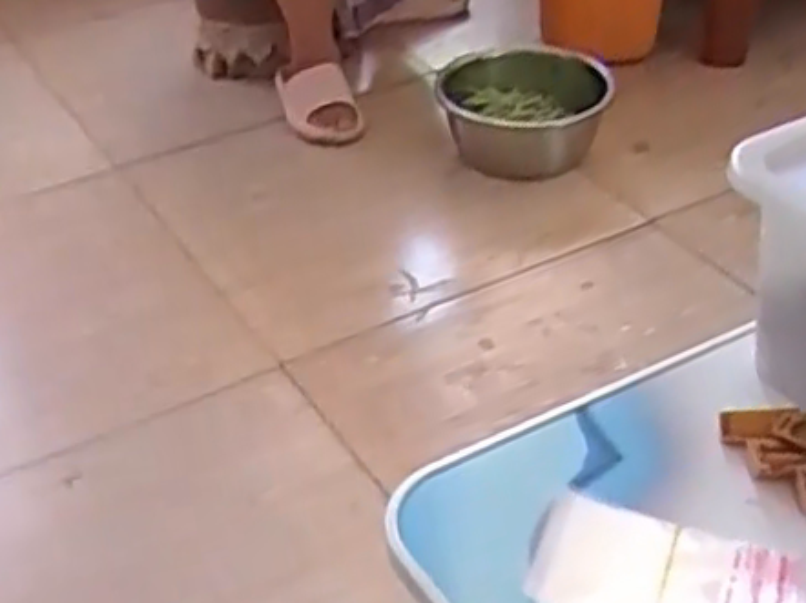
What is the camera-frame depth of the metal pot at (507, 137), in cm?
179.3
